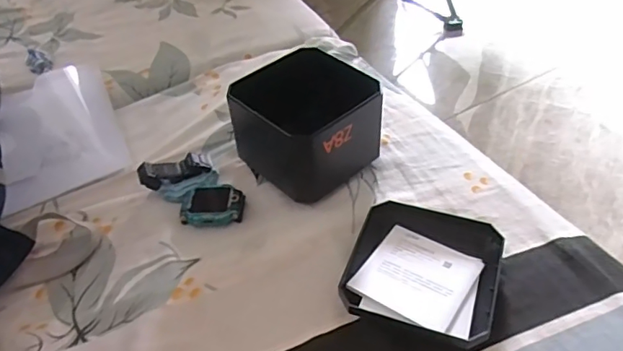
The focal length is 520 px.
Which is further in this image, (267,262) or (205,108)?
(205,108)

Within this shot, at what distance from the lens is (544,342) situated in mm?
354

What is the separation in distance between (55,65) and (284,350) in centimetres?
50.8

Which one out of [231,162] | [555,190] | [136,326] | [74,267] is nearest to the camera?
[136,326]

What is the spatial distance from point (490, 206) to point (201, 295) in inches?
9.96

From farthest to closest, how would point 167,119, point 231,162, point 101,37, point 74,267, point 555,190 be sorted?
1. point 555,190
2. point 101,37
3. point 167,119
4. point 231,162
5. point 74,267

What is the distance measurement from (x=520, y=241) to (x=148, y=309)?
0.974 feet

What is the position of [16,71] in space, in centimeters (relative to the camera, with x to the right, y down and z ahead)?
(-36.0, -12.7, 63.6)

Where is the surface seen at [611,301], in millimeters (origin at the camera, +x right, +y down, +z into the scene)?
(217, 91, 375)

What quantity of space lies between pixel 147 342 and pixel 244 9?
514mm

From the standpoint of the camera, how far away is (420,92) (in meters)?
1.682

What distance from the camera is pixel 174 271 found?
41.7cm

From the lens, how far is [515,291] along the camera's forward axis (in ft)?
1.258

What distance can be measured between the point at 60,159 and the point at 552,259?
0.467 meters

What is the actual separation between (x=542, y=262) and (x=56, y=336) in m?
0.372

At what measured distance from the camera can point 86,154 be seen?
554 mm

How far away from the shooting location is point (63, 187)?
0.502 meters

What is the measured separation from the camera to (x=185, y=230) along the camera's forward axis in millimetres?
450

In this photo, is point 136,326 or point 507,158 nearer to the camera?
point 136,326

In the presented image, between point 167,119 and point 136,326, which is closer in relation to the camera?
point 136,326

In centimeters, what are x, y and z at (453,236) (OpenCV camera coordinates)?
(11.4, 4.9, 41.9)

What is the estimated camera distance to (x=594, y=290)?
38.2 centimetres

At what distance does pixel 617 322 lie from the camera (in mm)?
362
